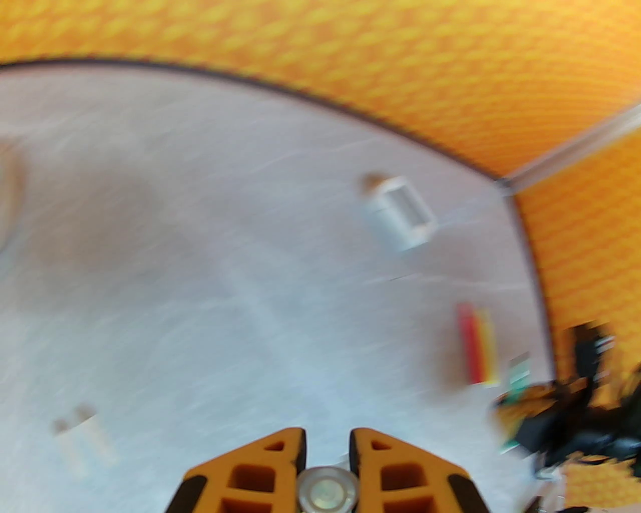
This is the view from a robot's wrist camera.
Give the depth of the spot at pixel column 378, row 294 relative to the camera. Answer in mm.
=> 361 millimetres
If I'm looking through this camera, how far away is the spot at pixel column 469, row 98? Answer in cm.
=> 46.7 centimetres
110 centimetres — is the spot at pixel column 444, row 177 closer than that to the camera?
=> Yes
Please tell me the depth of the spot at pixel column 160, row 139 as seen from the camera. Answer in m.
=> 0.278 metres
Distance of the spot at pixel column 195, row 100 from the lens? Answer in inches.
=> 12.3 inches
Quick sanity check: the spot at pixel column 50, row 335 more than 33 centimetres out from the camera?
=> No
